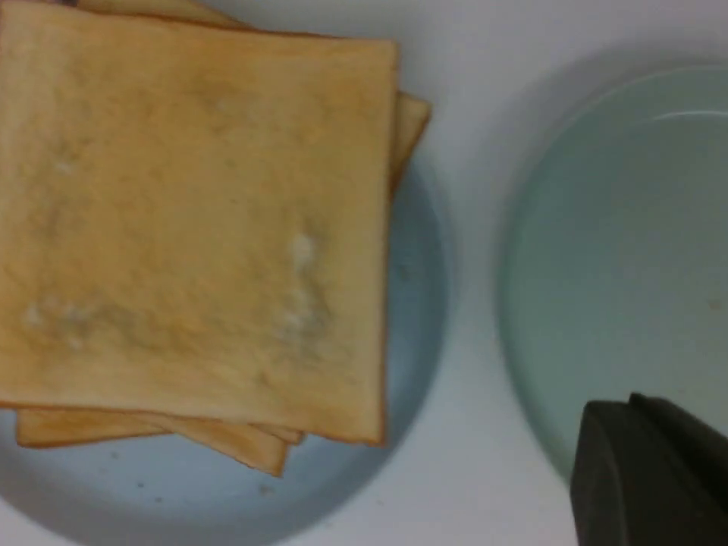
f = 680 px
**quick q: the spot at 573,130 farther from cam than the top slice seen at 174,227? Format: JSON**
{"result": true}

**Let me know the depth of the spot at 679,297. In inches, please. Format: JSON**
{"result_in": 10.7}

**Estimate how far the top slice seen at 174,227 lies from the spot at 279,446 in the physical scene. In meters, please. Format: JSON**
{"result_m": 0.077}

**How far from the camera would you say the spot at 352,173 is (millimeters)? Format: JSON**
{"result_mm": 220}

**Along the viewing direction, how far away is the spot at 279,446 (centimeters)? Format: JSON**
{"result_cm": 21.8}

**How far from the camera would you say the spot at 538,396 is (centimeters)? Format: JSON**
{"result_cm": 26.0}

